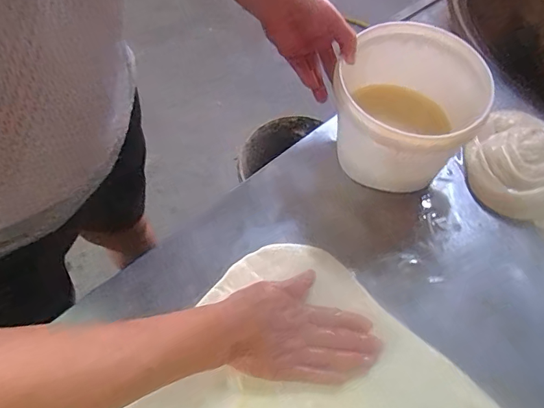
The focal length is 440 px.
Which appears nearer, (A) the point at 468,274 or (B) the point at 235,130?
(A) the point at 468,274

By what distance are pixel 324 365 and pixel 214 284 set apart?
164 millimetres

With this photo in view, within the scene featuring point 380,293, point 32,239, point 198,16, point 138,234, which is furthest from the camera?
point 198,16

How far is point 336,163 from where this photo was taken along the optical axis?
2.094 feet

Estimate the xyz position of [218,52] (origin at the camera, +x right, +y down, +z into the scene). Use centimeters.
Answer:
(-21.0, -60.3, 176.5)

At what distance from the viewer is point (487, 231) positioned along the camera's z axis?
0.59m

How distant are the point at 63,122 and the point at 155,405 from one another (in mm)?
316

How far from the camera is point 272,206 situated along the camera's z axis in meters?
0.61

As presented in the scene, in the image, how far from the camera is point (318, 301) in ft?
1.70

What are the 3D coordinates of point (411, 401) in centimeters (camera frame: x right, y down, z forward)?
(15.7, 22.2, 48.7)

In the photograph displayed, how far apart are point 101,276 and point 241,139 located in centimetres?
73.0

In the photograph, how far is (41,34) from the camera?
0.29 meters

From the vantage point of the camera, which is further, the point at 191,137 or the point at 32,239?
the point at 191,137

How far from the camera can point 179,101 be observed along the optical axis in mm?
1776

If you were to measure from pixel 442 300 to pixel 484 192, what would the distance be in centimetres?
16.8

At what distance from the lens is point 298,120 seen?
1221 millimetres

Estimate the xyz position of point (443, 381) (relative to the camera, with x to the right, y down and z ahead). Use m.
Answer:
(0.197, 0.204, 0.497)

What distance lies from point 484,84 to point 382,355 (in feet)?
1.14

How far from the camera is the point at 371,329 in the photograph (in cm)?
51.4

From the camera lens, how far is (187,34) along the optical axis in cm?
175.9

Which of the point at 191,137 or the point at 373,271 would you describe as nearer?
the point at 373,271

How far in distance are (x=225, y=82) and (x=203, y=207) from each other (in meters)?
0.51

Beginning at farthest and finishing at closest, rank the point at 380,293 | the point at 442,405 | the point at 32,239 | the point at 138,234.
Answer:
the point at 138,234 → the point at 32,239 → the point at 380,293 → the point at 442,405
